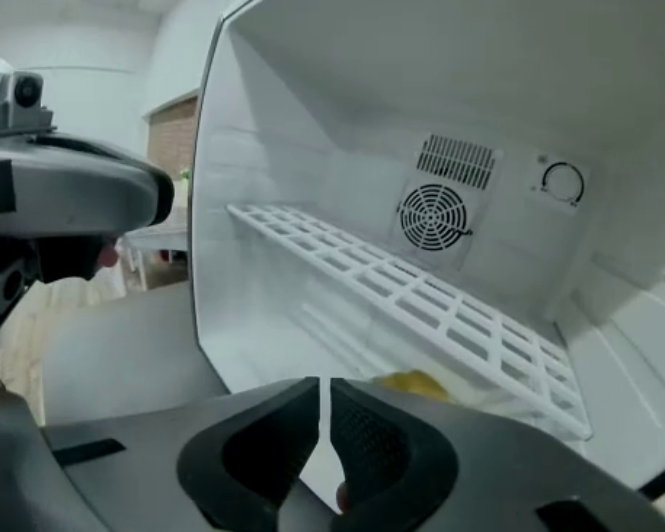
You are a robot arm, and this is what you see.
Is the camera more than 0.1 m away from the surface at x=309, y=154?
Yes.
I want to know how far the surface at x=278, y=176 is from the camera. Give it in meters.
0.275 m.
Which lies at the greater depth: the surface at x=150, y=137 or the surface at x=153, y=365?
The surface at x=150, y=137.
Where along the depth axis is the surface at x=514, y=226, counting from the camera (meters)?
0.201 m.
Is the surface at x=332, y=265 nearer the camera than the surface at x=237, y=255 is?
Yes.
